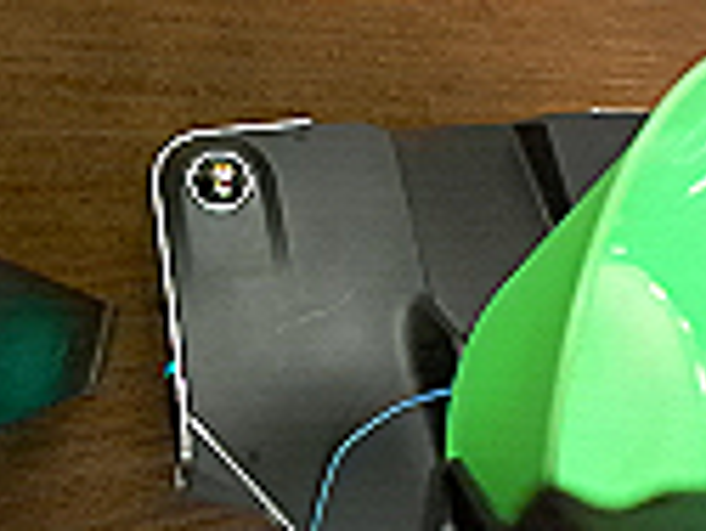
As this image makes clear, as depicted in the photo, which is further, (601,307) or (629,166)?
(601,307)

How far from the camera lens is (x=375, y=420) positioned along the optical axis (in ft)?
1.40

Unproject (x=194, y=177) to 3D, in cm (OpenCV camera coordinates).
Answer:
(-13.7, -7.7, 45.7)

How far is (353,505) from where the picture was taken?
411 millimetres

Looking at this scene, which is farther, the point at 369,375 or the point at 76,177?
the point at 76,177

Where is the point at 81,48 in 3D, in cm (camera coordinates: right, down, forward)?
(-35.1, -28.4, 69.0)

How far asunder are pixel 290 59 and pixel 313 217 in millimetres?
351

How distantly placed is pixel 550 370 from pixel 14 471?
58.0cm

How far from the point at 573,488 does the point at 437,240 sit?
1.299 feet

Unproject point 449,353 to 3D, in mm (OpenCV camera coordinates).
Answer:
(88, 80, 463)

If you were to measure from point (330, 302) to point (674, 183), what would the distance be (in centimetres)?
33.2

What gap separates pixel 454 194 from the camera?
0.57 m

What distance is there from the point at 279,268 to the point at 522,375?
35.6cm

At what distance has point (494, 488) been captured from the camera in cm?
11.7

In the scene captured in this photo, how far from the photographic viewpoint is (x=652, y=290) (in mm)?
178

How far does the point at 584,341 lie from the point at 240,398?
319mm

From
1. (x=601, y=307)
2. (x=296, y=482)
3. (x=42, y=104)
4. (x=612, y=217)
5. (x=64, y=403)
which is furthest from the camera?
(x=42, y=104)

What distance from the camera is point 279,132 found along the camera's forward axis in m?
0.50

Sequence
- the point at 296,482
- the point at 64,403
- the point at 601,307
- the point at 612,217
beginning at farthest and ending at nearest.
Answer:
the point at 64,403 > the point at 296,482 > the point at 601,307 > the point at 612,217

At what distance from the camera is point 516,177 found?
0.60 m

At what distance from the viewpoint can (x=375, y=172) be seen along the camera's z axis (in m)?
0.51

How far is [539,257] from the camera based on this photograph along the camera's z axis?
0.14m

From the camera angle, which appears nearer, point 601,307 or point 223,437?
point 601,307
